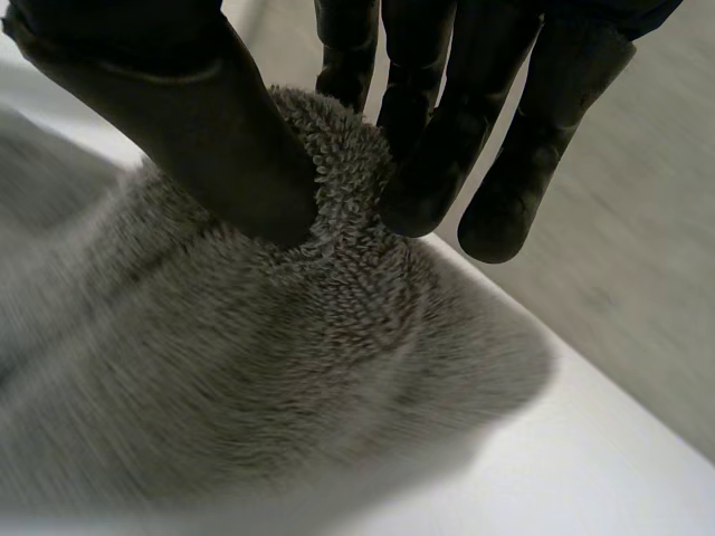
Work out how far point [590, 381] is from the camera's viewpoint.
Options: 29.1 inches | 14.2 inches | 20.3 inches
20.3 inches

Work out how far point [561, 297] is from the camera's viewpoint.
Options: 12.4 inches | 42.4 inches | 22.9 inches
22.9 inches

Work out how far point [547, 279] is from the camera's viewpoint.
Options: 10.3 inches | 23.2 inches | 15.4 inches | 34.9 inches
23.2 inches

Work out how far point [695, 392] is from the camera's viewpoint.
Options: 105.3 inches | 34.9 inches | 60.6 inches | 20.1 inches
20.1 inches

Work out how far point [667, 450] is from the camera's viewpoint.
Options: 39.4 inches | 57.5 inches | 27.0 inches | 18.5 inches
18.5 inches

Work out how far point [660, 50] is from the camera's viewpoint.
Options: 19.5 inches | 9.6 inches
19.5 inches

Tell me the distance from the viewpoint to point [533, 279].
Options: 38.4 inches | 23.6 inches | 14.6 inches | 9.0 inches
23.6 inches

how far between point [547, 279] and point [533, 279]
0.7 inches

